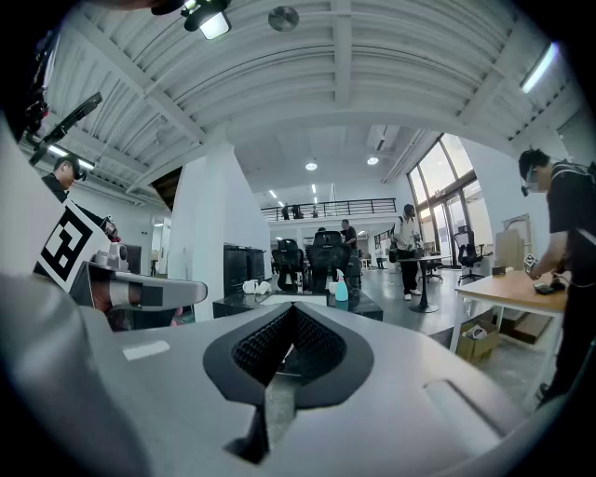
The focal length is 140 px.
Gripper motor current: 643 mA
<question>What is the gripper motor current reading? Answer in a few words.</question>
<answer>643 mA</answer>
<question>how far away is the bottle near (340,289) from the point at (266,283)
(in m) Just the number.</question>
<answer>0.61</answer>
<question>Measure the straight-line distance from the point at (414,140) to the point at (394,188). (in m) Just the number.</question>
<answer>3.03</answer>
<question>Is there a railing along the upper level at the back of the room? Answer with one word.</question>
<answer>Yes</answer>
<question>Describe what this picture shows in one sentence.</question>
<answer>A fisheye view past a gripper's jaws shows a bright, white-walled workspace with several people, desks, office chairs and tall windows.</answer>
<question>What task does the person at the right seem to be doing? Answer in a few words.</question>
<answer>Handling something on a table</answer>
